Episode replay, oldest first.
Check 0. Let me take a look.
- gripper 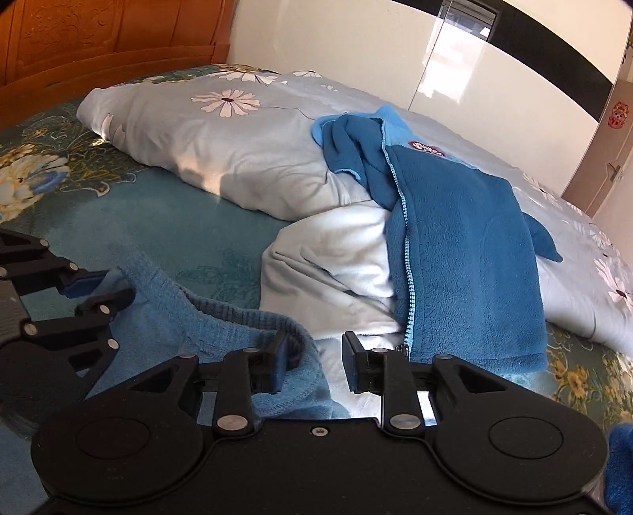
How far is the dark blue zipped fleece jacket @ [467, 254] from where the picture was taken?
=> Approx. 25.6 cm.
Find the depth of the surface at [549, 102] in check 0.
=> Approx. 101.2 cm.
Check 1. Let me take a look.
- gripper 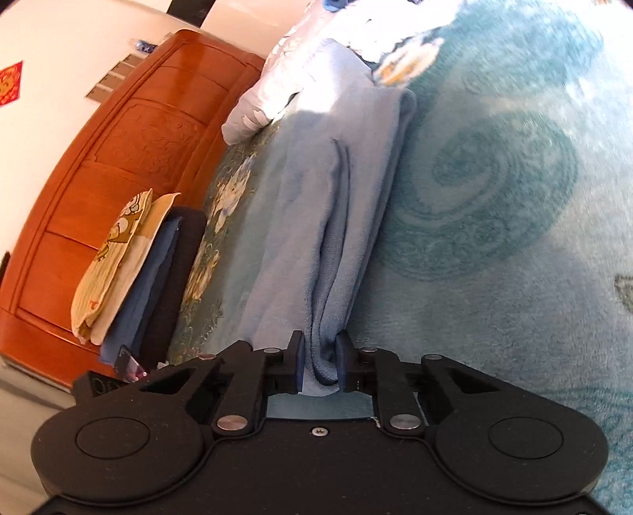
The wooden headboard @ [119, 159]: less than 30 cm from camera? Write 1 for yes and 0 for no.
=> 0
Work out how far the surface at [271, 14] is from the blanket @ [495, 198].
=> Approx. 182.6 cm.
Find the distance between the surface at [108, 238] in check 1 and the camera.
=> Approx. 56.8 cm.
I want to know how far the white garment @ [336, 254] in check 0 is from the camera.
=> Approx. 26.6 cm.
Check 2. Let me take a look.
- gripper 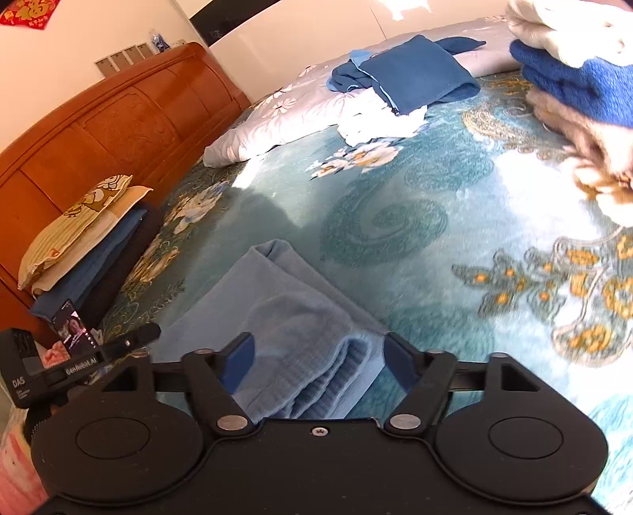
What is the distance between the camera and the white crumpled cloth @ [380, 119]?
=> Approx. 49.0 cm.
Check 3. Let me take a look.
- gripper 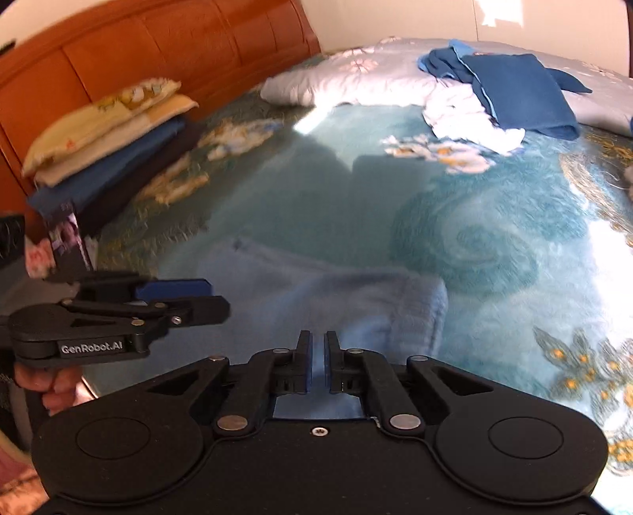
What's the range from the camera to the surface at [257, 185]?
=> Approx. 45.0 cm.
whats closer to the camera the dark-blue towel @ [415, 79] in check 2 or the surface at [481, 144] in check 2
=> The surface at [481, 144] in check 2.
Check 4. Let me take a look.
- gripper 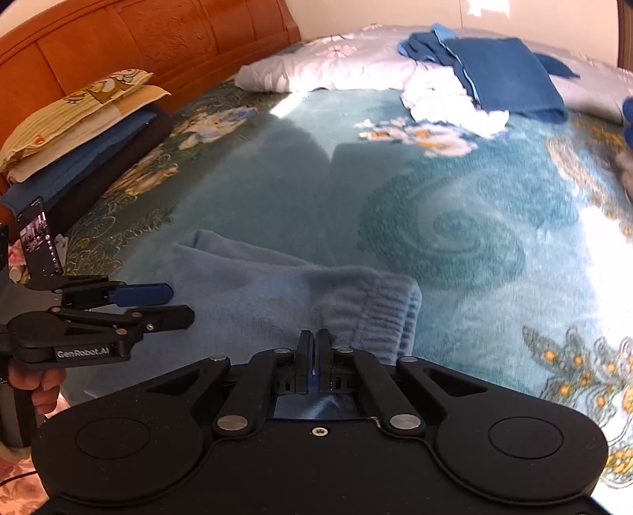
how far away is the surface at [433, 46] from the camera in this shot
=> Approx. 48.3 cm.
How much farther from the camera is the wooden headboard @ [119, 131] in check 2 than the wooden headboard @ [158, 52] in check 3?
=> 18.6 cm.
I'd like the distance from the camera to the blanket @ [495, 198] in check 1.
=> Approx. 12.2 cm.
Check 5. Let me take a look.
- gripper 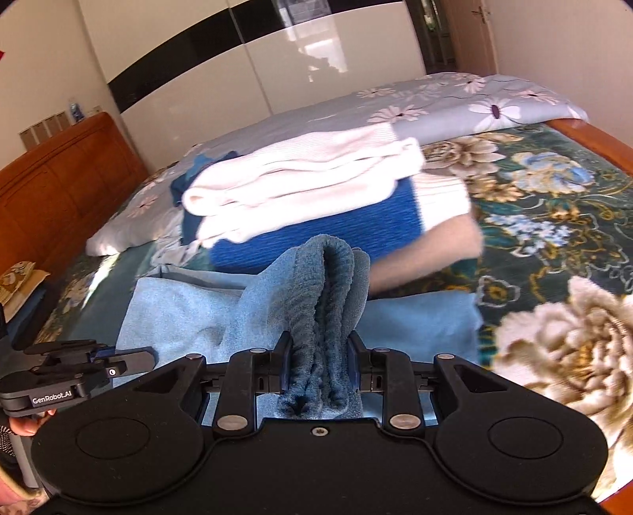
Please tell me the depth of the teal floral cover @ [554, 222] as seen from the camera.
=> Approx. 33.3 cm.
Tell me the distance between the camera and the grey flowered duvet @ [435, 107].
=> Approx. 68.5 cm.
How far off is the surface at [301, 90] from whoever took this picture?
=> Approx. 164.8 cm.
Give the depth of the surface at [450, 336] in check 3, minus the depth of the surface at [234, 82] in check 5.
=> -138.6 cm.
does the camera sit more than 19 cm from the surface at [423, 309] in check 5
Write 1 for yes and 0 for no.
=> 1
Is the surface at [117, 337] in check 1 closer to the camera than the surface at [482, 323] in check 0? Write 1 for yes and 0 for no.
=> 0
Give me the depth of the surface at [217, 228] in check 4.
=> Approx. 32.0 cm.
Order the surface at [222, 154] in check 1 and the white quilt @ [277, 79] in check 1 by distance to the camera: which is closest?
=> The white quilt @ [277, 79] in check 1.
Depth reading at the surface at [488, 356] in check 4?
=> Approx. 16.2 cm.
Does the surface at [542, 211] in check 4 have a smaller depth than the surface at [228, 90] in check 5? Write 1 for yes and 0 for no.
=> 1
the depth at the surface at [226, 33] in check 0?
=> Approx. 100.4 cm.
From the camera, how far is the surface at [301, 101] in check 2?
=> Approx. 77.9 cm.
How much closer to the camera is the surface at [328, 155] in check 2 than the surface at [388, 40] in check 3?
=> 53.2 cm.
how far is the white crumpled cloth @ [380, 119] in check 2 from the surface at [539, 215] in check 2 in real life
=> Approx. 36.4 cm.
